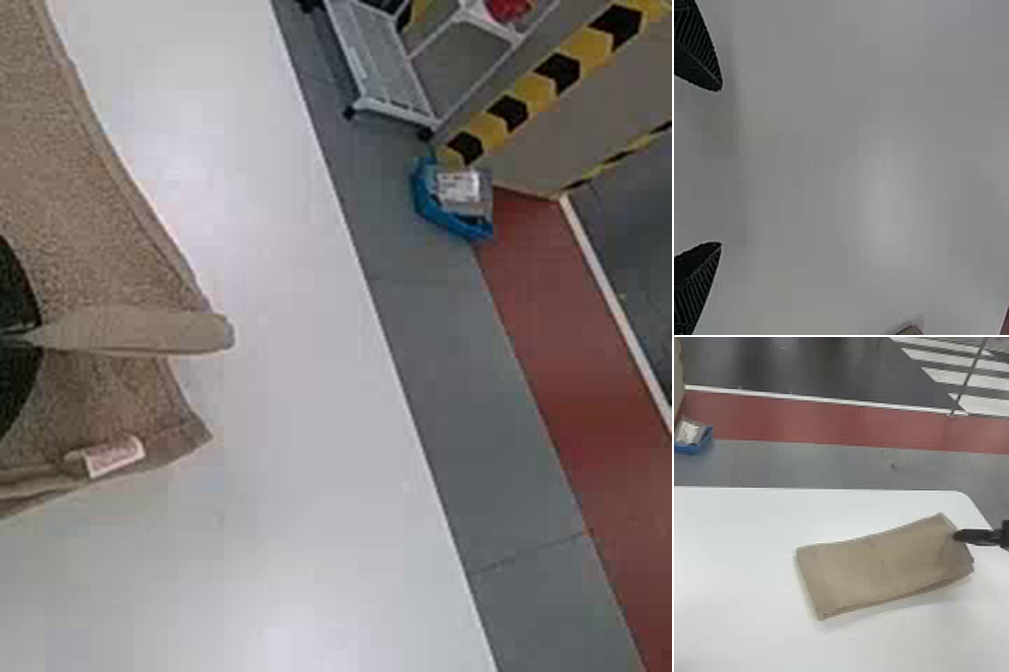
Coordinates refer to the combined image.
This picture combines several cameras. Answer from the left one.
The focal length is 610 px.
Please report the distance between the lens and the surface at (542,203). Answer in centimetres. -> 283.5 centimetres
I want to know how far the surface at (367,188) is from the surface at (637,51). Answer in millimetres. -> 943 millimetres
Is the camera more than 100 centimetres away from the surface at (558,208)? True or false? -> true
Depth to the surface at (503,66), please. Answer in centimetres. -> 217.6 centimetres
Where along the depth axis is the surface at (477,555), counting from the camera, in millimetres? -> 1612 millimetres
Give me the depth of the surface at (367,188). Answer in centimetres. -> 202.1 centimetres
